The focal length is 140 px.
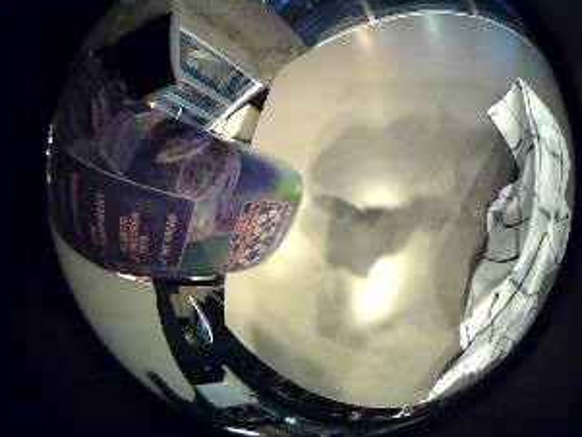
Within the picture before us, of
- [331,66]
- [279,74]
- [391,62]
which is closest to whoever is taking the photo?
[391,62]

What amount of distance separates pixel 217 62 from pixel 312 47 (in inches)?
87.30

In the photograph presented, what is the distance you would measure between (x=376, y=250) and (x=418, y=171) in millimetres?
112

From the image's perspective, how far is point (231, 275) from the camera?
0.370 meters

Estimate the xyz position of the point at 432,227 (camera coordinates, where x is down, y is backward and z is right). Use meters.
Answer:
(0.021, -0.119, 0.153)

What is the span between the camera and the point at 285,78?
354 millimetres

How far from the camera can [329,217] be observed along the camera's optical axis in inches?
8.20

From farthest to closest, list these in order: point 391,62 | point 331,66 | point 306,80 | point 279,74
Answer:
point 279,74
point 306,80
point 331,66
point 391,62

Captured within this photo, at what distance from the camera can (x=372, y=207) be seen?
169 mm

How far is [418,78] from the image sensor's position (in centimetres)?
10.2

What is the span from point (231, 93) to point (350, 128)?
11.297ft

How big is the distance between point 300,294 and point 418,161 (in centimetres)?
25.4

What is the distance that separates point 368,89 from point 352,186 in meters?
0.190

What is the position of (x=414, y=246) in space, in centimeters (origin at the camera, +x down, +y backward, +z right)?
(4.1, -13.2, 13.5)

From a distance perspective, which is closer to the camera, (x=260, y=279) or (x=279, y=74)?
(x=260, y=279)

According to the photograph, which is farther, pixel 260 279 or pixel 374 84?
pixel 260 279

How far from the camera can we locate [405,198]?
0.142m

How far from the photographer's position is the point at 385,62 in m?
0.135

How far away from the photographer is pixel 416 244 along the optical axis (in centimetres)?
13.0

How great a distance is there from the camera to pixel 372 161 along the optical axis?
17.1cm

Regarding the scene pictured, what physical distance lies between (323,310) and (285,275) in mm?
85

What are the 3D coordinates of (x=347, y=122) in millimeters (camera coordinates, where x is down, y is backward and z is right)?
(-160, -199, 95)
